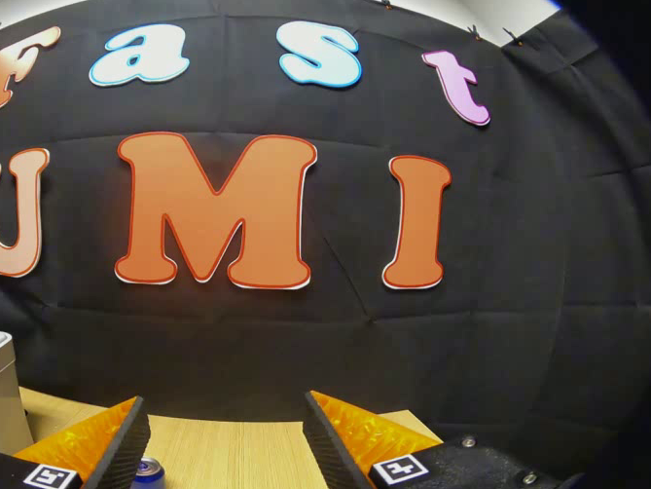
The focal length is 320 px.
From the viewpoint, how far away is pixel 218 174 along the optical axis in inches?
21.81

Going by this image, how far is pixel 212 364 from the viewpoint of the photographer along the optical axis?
576 millimetres

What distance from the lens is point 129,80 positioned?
49.2 cm

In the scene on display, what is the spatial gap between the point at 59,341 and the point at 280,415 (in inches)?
21.80

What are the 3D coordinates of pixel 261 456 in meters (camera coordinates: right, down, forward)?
(-0.087, 0.498, 0.509)

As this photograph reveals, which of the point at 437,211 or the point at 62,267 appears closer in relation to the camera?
the point at 62,267

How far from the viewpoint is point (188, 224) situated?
1.762ft

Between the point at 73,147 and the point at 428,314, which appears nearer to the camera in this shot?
the point at 73,147

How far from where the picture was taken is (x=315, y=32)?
618 mm

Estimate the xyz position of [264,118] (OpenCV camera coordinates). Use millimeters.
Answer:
(-104, -288, 580)

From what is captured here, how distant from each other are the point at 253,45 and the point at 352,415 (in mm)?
763

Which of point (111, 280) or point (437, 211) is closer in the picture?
point (111, 280)

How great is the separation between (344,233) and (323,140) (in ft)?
0.706

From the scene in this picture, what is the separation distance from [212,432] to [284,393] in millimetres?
197

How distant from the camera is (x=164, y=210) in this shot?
52.3cm

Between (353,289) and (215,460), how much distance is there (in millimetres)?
492

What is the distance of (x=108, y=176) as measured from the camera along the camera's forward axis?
49.3cm

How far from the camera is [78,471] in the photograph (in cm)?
4.7

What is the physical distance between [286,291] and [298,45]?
24.98 inches

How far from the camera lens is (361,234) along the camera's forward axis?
64.6cm

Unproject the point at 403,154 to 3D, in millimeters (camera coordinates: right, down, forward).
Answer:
(190, -224, 675)
